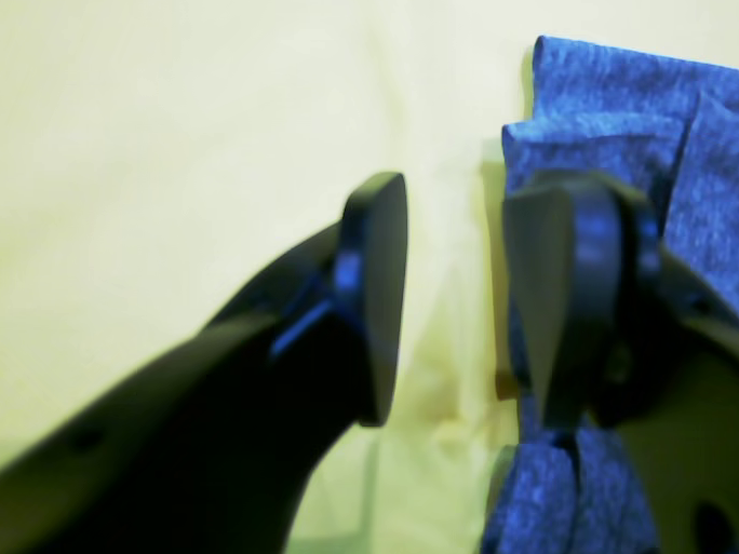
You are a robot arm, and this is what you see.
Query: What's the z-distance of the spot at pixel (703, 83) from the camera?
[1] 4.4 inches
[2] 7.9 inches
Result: 2
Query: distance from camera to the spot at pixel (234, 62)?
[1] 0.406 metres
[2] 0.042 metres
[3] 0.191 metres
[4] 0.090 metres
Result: 3
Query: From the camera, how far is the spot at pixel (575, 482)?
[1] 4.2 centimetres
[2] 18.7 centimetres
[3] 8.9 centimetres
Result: 2
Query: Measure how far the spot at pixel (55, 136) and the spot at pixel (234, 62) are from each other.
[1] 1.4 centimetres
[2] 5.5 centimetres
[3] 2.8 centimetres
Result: 2
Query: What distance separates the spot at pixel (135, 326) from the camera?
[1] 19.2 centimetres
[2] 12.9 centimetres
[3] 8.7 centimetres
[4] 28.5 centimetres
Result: 1
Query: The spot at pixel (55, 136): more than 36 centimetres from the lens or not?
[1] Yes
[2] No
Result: 2
